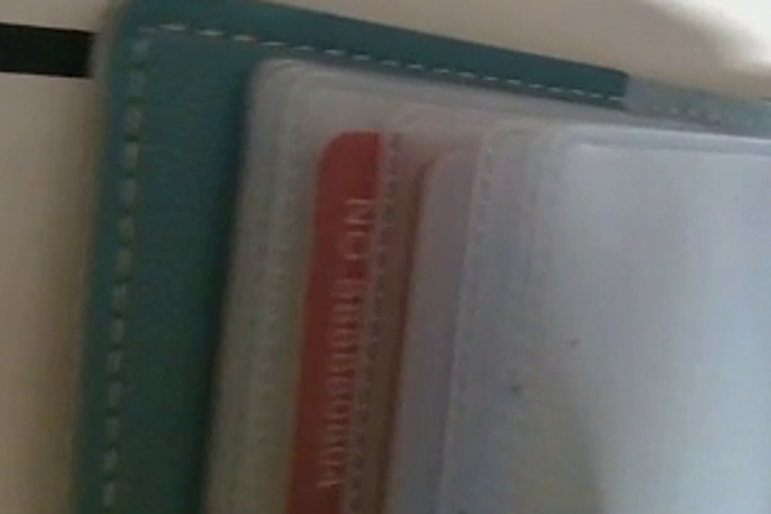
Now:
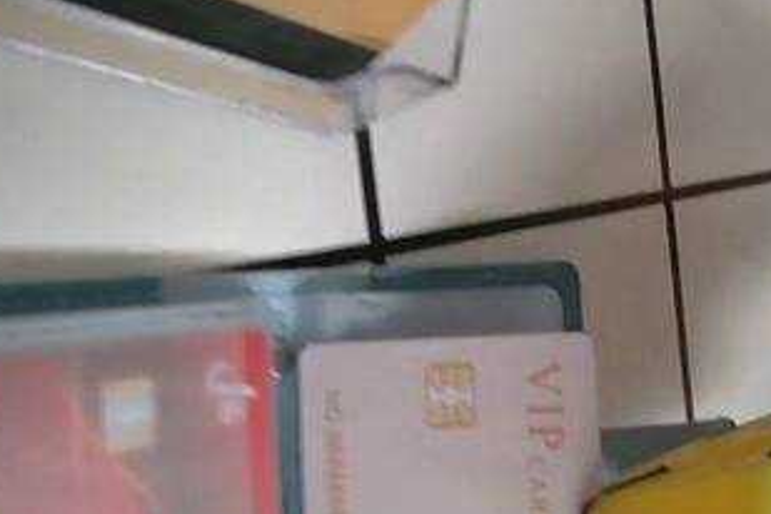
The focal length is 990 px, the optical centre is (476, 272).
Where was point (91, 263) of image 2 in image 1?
[565, 41]
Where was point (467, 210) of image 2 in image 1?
out of view
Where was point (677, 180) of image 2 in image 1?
out of view
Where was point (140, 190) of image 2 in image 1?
out of view
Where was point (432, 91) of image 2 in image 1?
out of view
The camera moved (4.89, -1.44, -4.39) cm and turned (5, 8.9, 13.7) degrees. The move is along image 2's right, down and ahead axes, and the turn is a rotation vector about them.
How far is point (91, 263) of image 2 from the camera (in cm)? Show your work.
In image 1: (565, 41)
Lens distortion: small
Without the rotation = (565, 41) rotated by (-5, -8.9, -13.7) degrees = (366, 133)
Disparity in x = 366 - 91 = 275 px
Pixels from centre = 366 - 476 = -110 px
Depth = (focal length * move right - pixels from centre * move ahead) / disparity = (990 * 4.89 - (-110) * (-4.39)) / 275 = (4841.1 - 482.9) / 275 = 4358.2 / 275 = 15.8 cm
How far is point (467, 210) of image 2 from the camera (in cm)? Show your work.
In image 1: out of view, so can't triangulate
Estimated depth: about 21.4 cm
